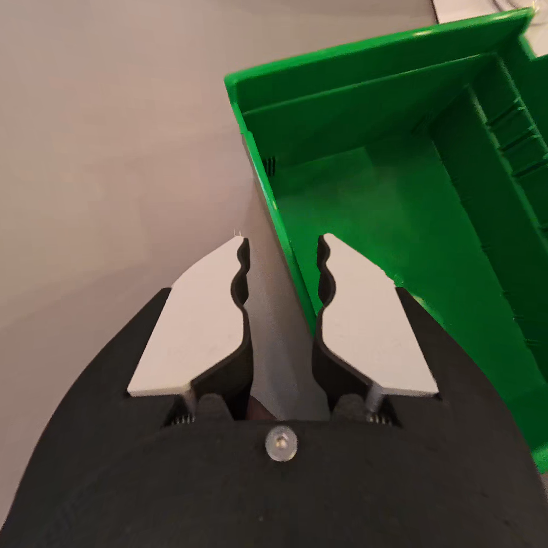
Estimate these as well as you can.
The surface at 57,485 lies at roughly 5 centimetres from the camera.
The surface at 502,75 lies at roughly 18 centimetres from the camera.
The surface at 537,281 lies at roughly 21 centimetres from the camera.
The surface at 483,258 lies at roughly 24 centimetres from the camera.
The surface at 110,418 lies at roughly 6 centimetres from the camera.
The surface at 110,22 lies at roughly 25 centimetres from the camera.
